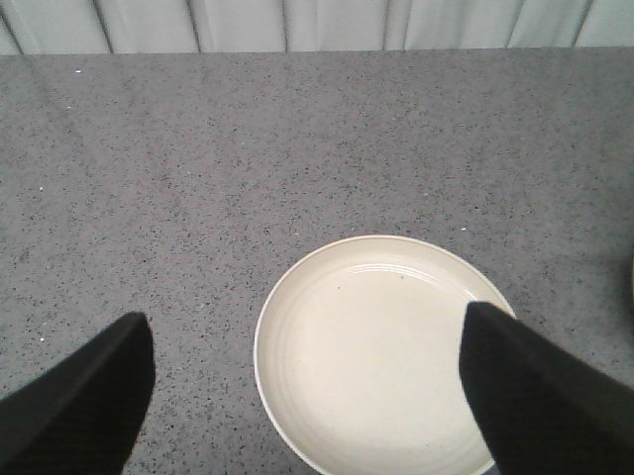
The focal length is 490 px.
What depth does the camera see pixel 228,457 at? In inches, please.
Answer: 13 inches
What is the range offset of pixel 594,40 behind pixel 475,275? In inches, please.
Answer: 9 inches
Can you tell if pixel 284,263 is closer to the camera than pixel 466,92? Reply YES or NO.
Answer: YES
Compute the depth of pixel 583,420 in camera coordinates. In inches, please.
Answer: 3 inches
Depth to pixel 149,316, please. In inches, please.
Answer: 16 inches
